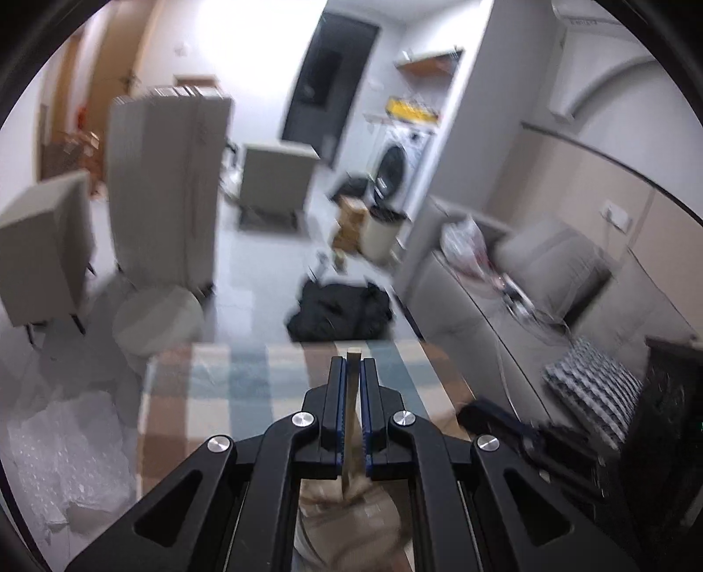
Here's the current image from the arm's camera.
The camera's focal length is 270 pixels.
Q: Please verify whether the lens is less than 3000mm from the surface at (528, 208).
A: yes
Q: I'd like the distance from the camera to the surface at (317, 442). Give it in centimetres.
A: roughly 7.1cm
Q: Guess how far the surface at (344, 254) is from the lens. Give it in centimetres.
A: roughly 139.0cm
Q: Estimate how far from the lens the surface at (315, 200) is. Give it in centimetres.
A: roughly 216.5cm
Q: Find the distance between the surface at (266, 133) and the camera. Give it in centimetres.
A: roughly 210.5cm
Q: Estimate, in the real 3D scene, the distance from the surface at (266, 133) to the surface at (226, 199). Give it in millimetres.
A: roughly 918mm
